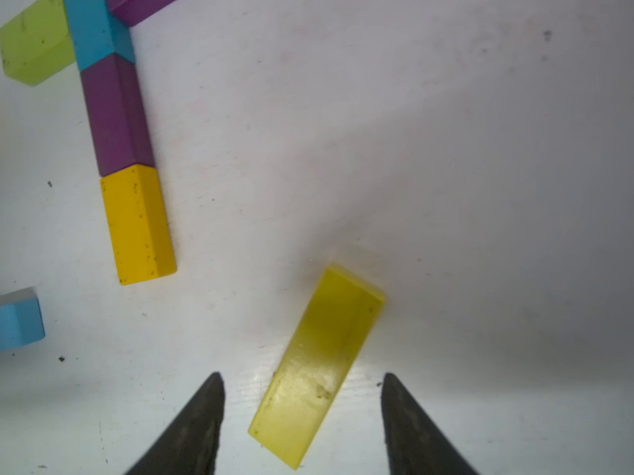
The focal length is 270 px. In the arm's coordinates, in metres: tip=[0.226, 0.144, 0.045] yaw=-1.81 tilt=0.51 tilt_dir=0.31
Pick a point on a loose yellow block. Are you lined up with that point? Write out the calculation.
Loose yellow block: at (339, 320)
Where the gripper would land: (316, 352)
Error right in the picture ≈ 0.011 m
Error up in the picture ≈ 0.015 m
Picture right, in the arm's axes = (cos(yaw), sin(yaw)) = (cos(-1.81), sin(-1.81)) = (-0.237, -0.972)
Picture up, in the arm's axes = (-sin(yaw), cos(yaw)) = (0.972, -0.237)
Move = error right · picture right + error up · picture up = 0.011 · (-0.237, -0.972) + 0.015 · (0.972, -0.237) = (0.012, -0.014) m
New position = tip + move = (0.226, 0.144) + (0.012, -0.014) = (0.238, 0.130) m
Length of the move = √(0.012² + (-0.014)²) = 0.018 m
Lined up (within 0.02 m)? 0.018 < 0.02, so yes
